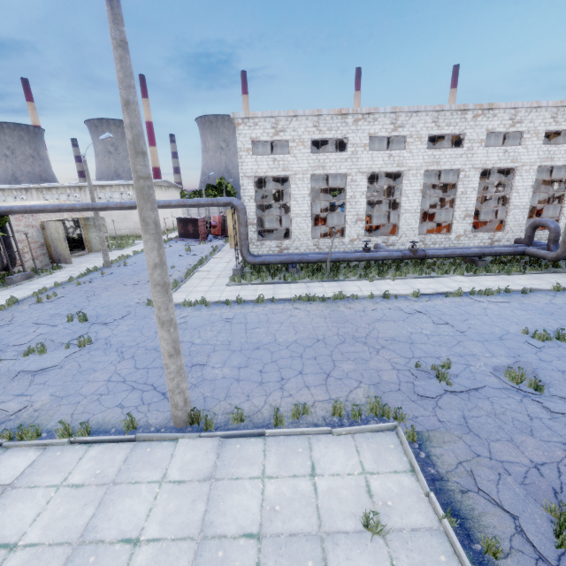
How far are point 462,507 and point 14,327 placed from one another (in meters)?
17.5

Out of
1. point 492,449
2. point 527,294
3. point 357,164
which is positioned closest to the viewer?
point 492,449

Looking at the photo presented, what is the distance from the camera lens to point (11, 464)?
19.8 ft

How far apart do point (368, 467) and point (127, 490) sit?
4.73 metres

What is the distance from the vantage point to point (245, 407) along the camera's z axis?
24.6ft

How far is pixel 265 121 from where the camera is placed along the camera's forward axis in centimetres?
2122

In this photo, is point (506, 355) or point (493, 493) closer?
point (493, 493)

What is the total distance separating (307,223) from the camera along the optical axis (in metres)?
23.4

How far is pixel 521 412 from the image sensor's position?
6980 mm

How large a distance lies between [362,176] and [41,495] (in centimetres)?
2379

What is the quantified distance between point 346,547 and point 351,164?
22.7m

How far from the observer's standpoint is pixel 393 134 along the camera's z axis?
2161 cm

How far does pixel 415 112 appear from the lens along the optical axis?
21.2 metres

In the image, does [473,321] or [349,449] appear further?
[473,321]

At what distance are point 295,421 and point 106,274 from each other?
20995mm

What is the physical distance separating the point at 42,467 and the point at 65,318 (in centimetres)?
975

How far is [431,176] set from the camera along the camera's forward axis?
38875 mm

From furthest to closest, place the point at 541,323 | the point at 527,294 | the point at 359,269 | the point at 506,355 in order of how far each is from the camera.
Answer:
the point at 359,269 > the point at 527,294 > the point at 541,323 > the point at 506,355

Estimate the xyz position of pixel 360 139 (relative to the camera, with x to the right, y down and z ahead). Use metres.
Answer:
(5.93, -11.01, 21.67)

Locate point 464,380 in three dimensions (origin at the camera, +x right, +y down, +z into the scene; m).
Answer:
(5.25, 2.82, 8.17)

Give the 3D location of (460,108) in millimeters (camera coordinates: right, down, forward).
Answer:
(13099, -12903, 20906)

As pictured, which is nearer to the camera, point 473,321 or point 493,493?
point 493,493

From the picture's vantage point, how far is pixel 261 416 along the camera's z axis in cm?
715
